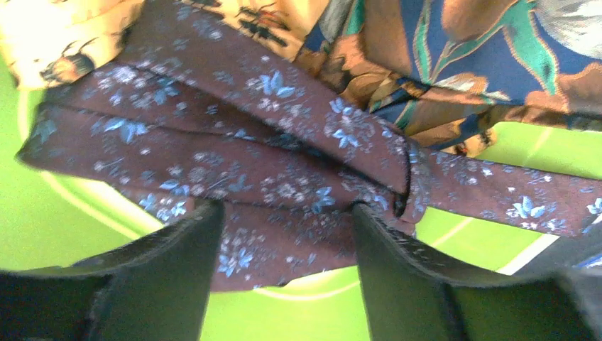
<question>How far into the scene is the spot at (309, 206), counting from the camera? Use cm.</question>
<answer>15 centimetres</answer>
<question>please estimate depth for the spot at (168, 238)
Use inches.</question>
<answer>4 inches</answer>
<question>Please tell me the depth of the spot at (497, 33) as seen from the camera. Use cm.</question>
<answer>14 centimetres</answer>
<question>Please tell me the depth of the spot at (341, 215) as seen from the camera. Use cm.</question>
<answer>16 centimetres</answer>
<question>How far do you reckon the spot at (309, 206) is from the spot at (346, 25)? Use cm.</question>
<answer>9 centimetres</answer>
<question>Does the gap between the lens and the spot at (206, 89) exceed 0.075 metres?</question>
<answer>Yes</answer>
